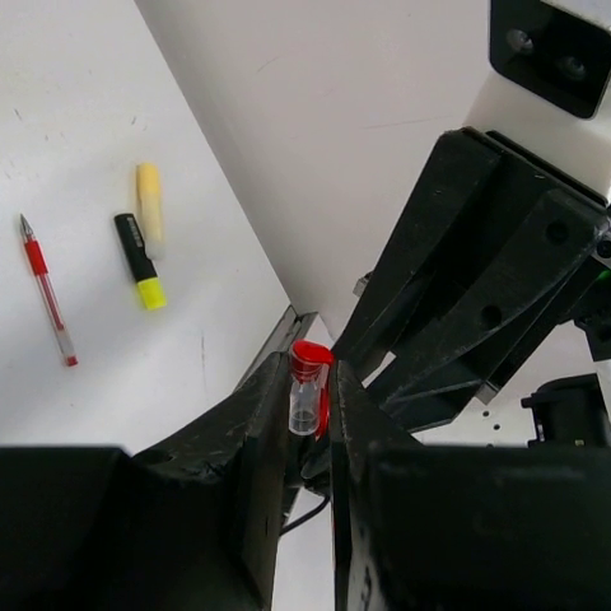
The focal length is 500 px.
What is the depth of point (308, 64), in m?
0.657
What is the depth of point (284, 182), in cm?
75.9
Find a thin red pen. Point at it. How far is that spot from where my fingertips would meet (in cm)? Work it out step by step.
Where the fingertips would meet: pixel (308, 366), depth ≈ 14.9 cm
Thin red pen: pixel (32, 248), depth ≈ 42.7 cm
Forward = object depth - fingertip depth = 42.7 - 14.9 = 27.8 cm
Right of the fingertips ≈ -24.9 cm
Down from the fingertips ≈ -6.9 cm
Straight-line distance = sqrt(forward^2 + right^2 + down^2) = sqrt(27.8^2 + (-24.9)^2 + (-6.9)^2) = 38.0 cm
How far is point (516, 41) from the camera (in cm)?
15.2
